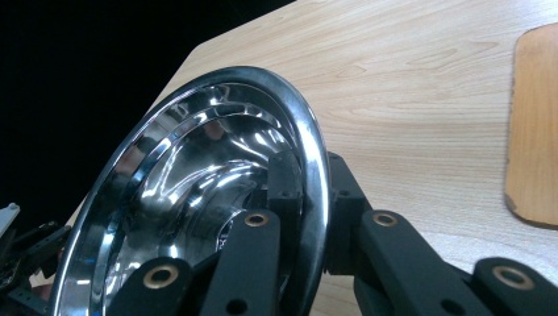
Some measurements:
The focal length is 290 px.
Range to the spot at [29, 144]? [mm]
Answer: 939 millimeters
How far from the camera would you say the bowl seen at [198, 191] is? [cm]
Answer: 18 centimeters
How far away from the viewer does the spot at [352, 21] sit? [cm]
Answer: 33 centimeters
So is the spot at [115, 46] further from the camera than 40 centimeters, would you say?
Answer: Yes
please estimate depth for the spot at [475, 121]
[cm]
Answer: 18 centimeters
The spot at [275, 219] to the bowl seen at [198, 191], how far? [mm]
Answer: 122 millimeters
